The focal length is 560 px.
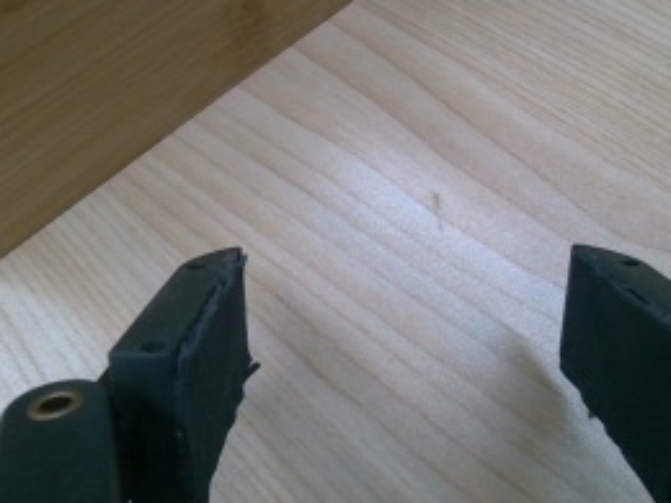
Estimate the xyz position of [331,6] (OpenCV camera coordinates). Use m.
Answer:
(-0.001, -0.068, 0.155)

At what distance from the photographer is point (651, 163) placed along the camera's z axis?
13.2 centimetres

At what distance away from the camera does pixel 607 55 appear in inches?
5.80

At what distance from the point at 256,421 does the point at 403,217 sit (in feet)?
0.179

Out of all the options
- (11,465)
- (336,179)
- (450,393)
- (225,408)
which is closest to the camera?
(11,465)

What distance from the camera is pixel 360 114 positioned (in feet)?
0.467

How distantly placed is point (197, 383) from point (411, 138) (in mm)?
89

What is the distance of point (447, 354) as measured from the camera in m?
0.114

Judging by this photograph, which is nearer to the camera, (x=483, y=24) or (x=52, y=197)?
(x=52, y=197)

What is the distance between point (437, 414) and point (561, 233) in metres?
0.050

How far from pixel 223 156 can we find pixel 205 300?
69 millimetres

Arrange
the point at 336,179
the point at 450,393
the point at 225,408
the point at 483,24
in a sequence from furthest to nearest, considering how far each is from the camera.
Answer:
the point at 483,24, the point at 336,179, the point at 450,393, the point at 225,408

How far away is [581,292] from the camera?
0.284ft

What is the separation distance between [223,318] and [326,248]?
0.048 metres

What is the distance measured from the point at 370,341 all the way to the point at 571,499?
4.7cm

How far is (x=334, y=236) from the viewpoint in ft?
0.418

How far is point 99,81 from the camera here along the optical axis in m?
0.117

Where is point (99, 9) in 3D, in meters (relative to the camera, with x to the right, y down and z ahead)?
(-0.045, -0.046, 0.107)

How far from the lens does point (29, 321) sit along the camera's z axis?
0.122m

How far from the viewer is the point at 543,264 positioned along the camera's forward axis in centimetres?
12.2

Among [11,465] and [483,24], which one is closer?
[11,465]

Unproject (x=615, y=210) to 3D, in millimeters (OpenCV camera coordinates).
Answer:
(65, -10, 127)

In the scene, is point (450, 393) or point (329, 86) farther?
point (329, 86)
